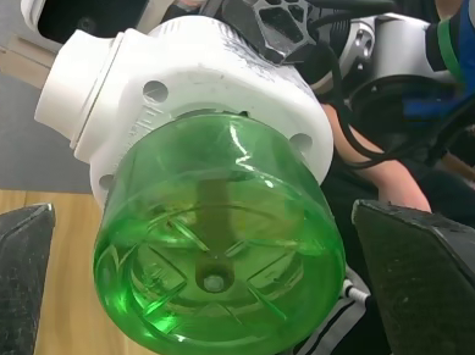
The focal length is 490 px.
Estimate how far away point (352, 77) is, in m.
0.33
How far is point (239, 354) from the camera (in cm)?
9.4
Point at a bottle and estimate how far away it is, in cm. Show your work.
Location: (215, 254)
Opposite edges: (104, 214), (343, 267)
Size in pixels = √((343 - 104)² + (267 - 214)²) = 245 px
Physical size ≈ 4.3 cm
Distance from the camera = focal length × physical size / size in pixels = 490 × 4.3 / 245 = 8.6 cm
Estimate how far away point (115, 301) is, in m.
0.09
